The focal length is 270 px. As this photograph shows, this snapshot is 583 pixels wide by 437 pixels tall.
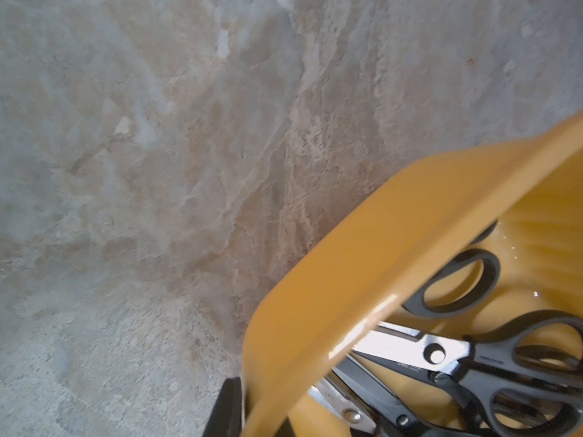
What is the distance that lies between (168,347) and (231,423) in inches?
3.10

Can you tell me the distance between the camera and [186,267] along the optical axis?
0.393 feet

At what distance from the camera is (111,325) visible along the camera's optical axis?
4.52 inches

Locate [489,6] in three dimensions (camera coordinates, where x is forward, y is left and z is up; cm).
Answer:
(13.9, -8.6, 8.8)

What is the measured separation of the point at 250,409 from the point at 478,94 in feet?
0.524

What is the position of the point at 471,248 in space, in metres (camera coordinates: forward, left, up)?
(0.145, -0.086, -0.015)

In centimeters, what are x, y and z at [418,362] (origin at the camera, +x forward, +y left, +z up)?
(13.8, -6.1, -6.6)

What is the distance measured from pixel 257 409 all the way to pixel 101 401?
0.111 m

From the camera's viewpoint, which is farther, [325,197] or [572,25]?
[572,25]

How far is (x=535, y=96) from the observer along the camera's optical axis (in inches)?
6.03

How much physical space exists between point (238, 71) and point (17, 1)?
0.270ft

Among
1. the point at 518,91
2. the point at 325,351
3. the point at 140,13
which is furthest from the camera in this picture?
the point at 518,91

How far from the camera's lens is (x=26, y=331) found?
10.5 centimetres

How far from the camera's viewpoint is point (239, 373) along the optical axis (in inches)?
5.30

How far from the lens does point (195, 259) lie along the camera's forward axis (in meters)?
0.120

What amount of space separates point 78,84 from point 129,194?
0.043 m

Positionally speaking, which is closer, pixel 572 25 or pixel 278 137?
pixel 278 137

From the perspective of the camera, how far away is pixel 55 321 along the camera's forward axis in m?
0.108

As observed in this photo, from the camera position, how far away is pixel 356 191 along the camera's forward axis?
134mm

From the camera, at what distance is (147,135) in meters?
0.107

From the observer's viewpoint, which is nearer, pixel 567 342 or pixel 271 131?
pixel 271 131

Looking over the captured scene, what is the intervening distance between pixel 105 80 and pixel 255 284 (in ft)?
0.338

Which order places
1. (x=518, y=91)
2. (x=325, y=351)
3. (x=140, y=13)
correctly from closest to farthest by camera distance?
(x=325, y=351), (x=140, y=13), (x=518, y=91)
